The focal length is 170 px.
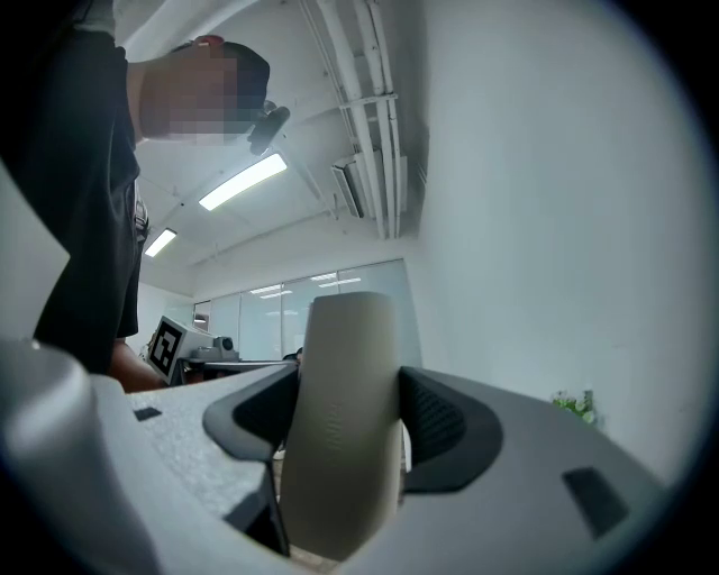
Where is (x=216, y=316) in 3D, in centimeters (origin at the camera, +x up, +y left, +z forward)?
(-66.4, 315.7, 314.3)

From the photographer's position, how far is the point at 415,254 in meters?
2.448

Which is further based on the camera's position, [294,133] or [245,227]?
[245,227]

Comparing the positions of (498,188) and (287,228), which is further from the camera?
(287,228)

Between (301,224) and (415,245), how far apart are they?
7.009 ft

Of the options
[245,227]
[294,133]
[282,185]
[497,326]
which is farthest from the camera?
[245,227]

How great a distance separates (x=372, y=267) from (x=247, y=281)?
250.5 cm

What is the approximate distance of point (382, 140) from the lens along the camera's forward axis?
3.736 ft

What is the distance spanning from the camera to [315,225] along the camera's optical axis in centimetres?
302.0

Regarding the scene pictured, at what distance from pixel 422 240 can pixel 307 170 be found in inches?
67.35

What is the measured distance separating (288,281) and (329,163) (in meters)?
1.981

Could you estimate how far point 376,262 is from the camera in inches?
101.00

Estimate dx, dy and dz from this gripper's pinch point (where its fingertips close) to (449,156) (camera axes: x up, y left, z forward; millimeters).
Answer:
(920, -625, 781)

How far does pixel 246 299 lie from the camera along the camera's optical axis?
3.018 m

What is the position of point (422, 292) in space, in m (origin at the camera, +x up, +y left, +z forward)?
(-0.084, -0.913, 2.271)

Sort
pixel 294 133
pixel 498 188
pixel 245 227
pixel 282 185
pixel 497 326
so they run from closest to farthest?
1. pixel 498 188
2. pixel 497 326
3. pixel 294 133
4. pixel 282 185
5. pixel 245 227

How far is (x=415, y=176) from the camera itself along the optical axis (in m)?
1.859

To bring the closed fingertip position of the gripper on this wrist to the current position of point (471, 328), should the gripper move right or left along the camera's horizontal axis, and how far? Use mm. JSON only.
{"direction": "right", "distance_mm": 911}

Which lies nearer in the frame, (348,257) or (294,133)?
(294,133)

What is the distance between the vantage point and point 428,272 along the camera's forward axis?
2.301 metres

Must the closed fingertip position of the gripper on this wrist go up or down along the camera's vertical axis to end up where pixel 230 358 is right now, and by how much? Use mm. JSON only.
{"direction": "down", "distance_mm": 26}

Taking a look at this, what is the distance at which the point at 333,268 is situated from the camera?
2710mm

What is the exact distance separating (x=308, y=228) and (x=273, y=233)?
834mm

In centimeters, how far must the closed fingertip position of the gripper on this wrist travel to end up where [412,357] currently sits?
231.7

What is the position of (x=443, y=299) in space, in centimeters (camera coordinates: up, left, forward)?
(-14.9, -99.9, 185.1)

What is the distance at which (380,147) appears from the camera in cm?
136.8

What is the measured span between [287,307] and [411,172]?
2742 millimetres
